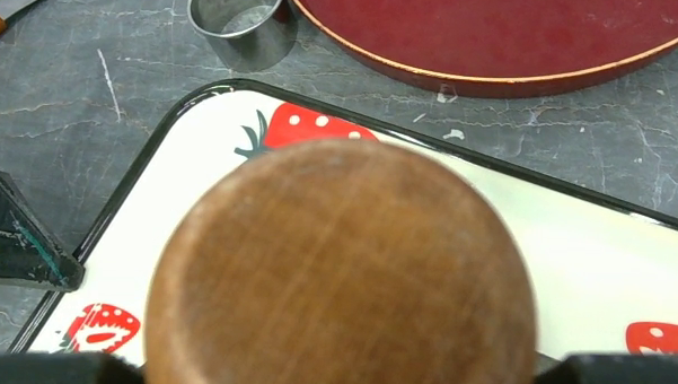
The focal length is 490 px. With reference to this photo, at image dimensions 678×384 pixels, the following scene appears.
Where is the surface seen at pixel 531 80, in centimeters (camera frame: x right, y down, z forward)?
(9.3, -5.4, 23.3)

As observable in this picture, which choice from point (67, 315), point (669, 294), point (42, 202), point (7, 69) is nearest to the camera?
point (669, 294)

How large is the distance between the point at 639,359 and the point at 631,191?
0.743 feet

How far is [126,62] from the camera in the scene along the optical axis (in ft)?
1.104

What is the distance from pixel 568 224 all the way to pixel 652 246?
1.43 inches

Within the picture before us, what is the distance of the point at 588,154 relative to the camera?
9.41 inches

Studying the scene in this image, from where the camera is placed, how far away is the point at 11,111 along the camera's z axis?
1.119 feet

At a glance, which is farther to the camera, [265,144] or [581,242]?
[265,144]

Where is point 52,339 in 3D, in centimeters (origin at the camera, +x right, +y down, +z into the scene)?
(-14.9, 7.7, 25.6)

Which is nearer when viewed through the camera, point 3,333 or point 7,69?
point 3,333

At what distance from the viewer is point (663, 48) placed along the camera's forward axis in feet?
0.734

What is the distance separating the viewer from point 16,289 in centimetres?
28.0

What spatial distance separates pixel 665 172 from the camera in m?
0.226

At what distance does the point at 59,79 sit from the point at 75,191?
0.095m

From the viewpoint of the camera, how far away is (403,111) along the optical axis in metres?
0.273

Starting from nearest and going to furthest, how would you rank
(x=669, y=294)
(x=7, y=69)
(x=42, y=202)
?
1. (x=669, y=294)
2. (x=42, y=202)
3. (x=7, y=69)

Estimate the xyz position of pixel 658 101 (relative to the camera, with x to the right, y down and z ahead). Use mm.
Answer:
(163, -46, 242)

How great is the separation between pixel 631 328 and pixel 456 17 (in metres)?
0.192

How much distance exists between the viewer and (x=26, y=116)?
1.099ft

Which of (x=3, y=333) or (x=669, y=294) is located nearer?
(x=669, y=294)

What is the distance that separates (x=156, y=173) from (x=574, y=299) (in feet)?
0.739

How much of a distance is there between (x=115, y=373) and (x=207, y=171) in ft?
0.830

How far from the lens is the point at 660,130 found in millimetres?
235
